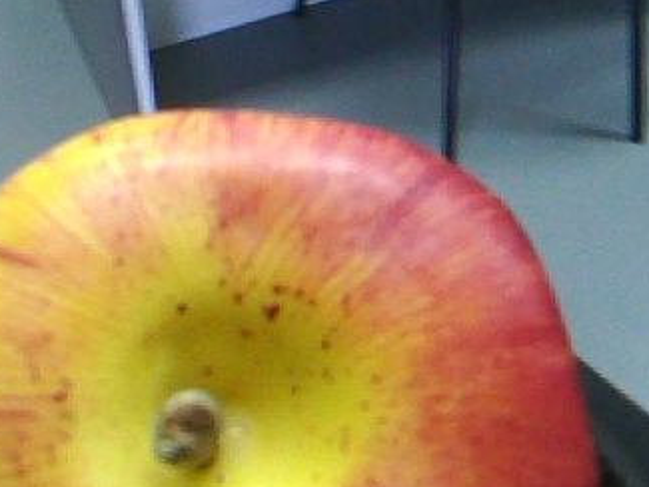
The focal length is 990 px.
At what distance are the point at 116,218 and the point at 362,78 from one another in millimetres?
1694

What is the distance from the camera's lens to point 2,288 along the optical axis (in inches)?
3.59

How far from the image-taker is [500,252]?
3.87 inches

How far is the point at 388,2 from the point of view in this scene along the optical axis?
188.7 centimetres

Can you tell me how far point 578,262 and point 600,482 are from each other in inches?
58.81

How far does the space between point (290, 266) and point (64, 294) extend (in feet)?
0.071

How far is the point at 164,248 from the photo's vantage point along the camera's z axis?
95 mm

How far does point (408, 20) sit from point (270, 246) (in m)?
1.818

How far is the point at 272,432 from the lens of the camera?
0.096 metres

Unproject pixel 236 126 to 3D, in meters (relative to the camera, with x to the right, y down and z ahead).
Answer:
(-0.009, -0.012, 0.103)

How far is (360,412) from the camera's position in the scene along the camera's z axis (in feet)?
0.307

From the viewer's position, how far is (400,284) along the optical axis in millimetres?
96

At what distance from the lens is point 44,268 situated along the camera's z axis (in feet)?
0.303

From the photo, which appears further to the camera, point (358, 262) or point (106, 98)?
point (106, 98)

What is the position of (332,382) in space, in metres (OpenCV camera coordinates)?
(0.001, 0.013, 0.095)

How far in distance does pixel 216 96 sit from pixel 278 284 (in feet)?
5.429

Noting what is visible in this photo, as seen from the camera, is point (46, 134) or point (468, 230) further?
point (46, 134)

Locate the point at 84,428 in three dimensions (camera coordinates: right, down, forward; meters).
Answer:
(-0.022, 0.017, 0.089)

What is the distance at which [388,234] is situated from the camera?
9.7cm

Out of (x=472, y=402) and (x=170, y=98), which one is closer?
(x=472, y=402)
